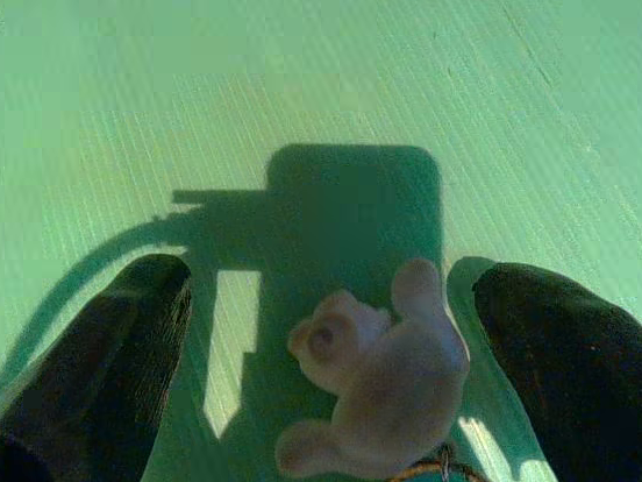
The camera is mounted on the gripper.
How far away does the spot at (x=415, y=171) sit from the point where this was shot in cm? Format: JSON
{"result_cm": 12.5}
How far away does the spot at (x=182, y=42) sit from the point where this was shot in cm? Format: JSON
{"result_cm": 13.6}
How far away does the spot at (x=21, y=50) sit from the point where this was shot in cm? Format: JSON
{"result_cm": 13.8}
